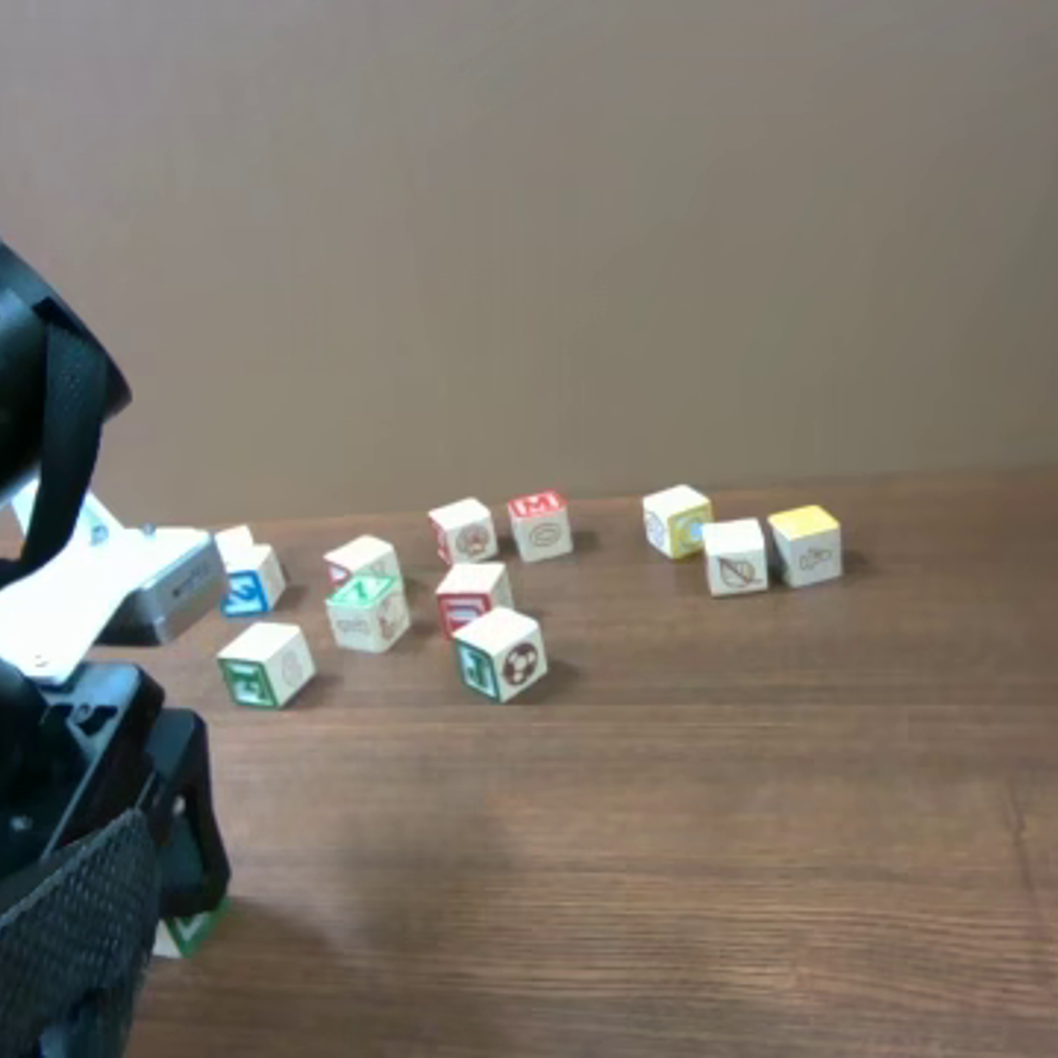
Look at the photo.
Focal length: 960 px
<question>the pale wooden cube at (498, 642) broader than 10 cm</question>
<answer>nope</answer>
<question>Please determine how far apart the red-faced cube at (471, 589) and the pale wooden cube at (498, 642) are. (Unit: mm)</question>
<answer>roughly 55 mm</answer>
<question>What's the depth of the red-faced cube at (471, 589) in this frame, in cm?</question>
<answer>roughly 48.9 cm</answer>
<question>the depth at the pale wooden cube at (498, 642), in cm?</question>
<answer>roughly 44.2 cm</answer>
